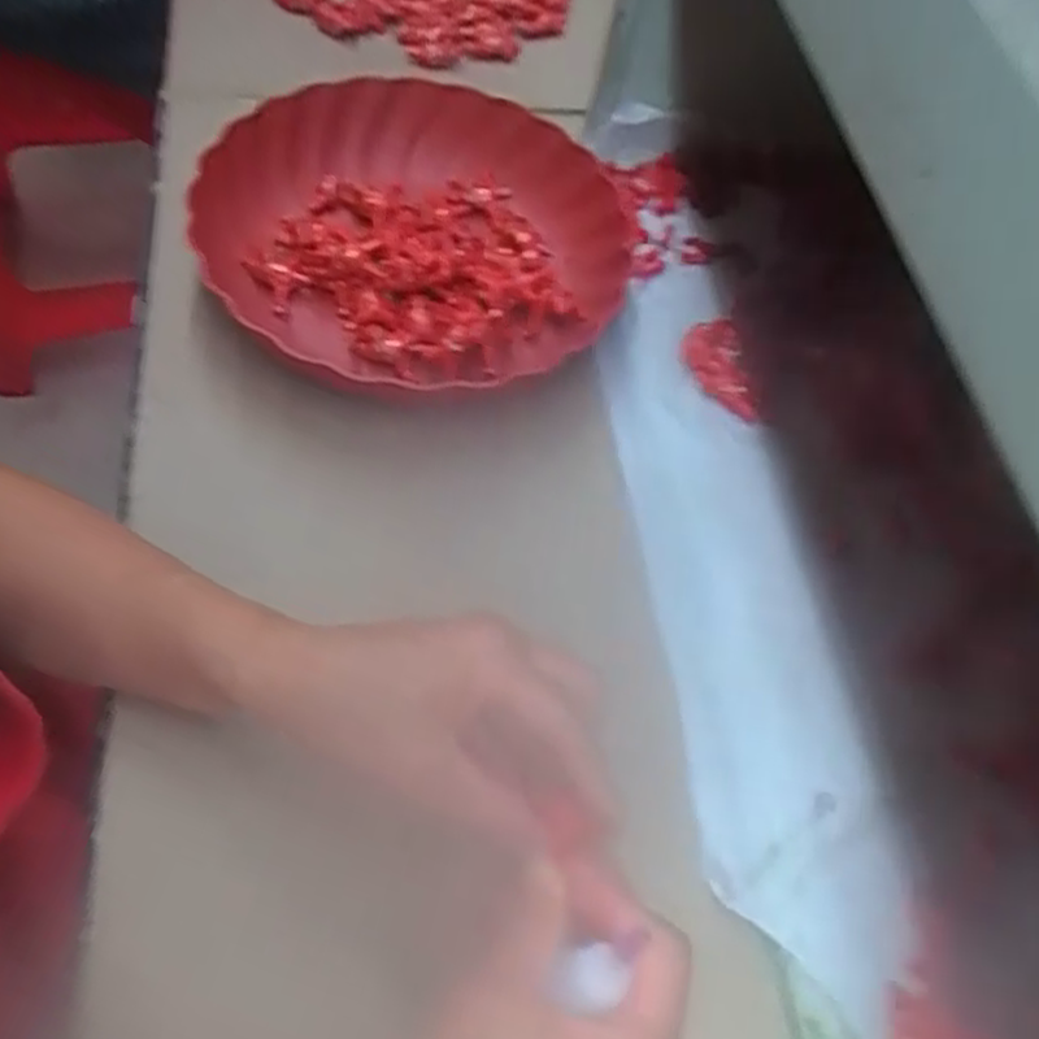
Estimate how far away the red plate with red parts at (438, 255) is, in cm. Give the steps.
Endpoints: (187, 235), (634, 235)
True span ~ 25.8 cm
Apparent span = 634 - 187 = 447 px
Focal length ~ 960 px
Distance from the camera = focal length * true span / apparent span = 960 * 25.8 / 447 = 55.4 cm
